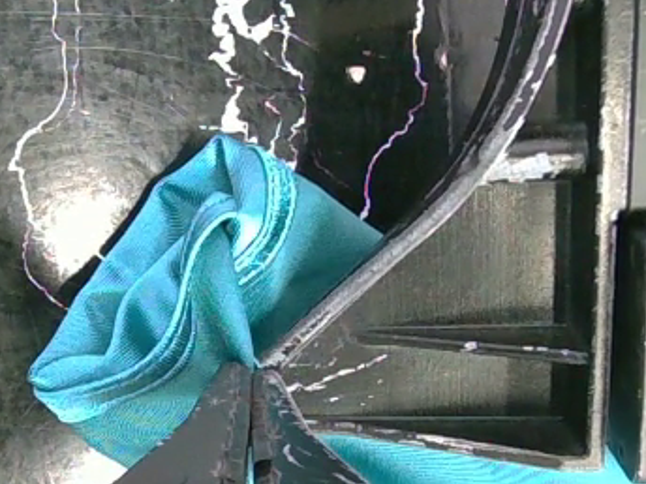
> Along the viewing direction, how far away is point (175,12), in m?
0.172 m
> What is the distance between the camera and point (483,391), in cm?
15.8 cm
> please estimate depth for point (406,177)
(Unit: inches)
8.1 in
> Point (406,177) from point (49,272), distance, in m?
0.098 m
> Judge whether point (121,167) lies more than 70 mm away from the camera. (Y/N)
Y
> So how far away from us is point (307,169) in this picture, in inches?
7.5 in
